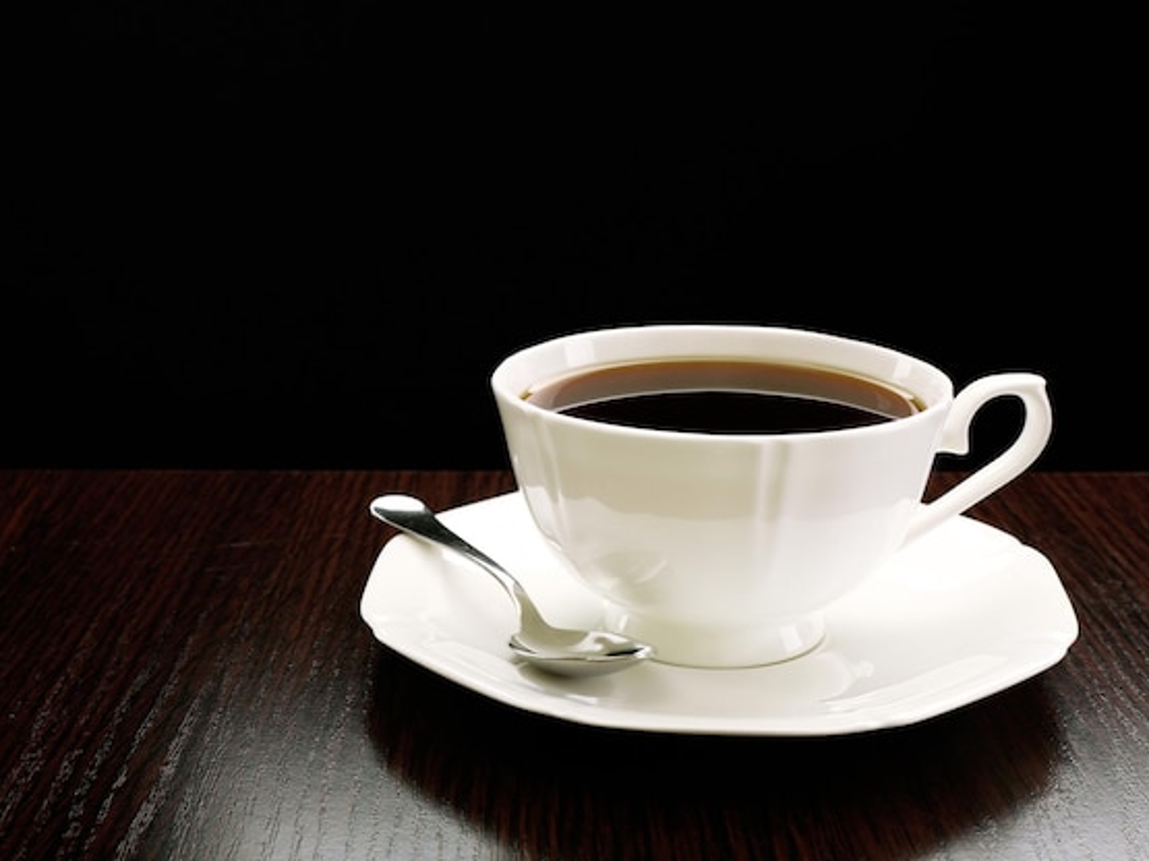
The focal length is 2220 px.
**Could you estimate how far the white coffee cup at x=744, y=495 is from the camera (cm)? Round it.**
44 centimeters

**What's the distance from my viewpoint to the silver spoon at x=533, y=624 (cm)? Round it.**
48 centimeters

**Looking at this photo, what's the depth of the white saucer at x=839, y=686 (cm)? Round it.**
46 centimeters

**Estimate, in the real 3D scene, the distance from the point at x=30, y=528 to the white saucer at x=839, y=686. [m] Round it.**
0.23 meters

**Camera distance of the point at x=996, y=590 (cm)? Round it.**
50 centimeters

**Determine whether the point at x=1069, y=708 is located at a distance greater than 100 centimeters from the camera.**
no

